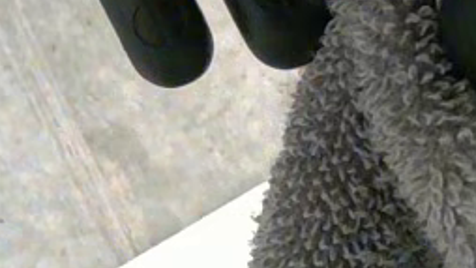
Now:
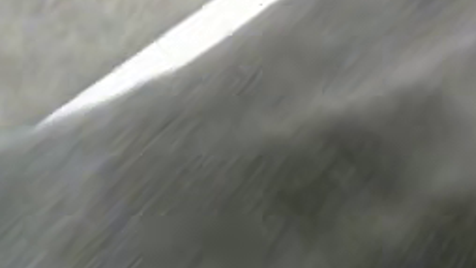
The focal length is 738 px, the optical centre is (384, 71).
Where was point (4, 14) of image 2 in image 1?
[160, 126]
